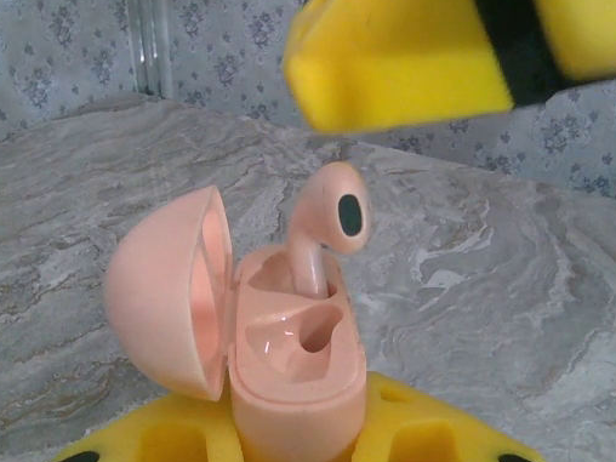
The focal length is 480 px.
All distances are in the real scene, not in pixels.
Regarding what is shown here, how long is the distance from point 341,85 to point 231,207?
14.48 inches

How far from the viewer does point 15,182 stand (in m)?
0.45

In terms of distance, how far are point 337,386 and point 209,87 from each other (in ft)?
2.42

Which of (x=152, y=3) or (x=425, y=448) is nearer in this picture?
(x=425, y=448)

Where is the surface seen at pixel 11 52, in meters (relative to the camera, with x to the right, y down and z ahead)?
(-0.347, -0.209, 0.537)

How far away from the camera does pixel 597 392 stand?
11.63 inches

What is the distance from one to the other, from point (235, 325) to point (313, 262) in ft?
0.06

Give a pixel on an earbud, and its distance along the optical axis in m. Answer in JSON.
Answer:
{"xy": [323, 239], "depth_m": 0.080}

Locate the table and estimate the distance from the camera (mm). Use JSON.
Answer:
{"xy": [5, 262], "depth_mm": 350}

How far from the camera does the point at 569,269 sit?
40.2 cm

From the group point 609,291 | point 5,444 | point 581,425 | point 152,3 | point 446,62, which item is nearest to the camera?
point 446,62

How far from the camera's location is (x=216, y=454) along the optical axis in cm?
6.2

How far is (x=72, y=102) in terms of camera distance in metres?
0.64

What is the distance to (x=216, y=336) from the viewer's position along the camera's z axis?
0.07m

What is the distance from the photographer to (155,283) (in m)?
0.06

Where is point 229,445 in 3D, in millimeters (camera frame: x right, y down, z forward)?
(-11, 29, 64)

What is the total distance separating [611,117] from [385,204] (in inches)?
11.88

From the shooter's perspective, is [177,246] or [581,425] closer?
[177,246]

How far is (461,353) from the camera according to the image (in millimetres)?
313

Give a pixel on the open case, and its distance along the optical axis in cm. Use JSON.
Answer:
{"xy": [286, 377], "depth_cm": 6.8}
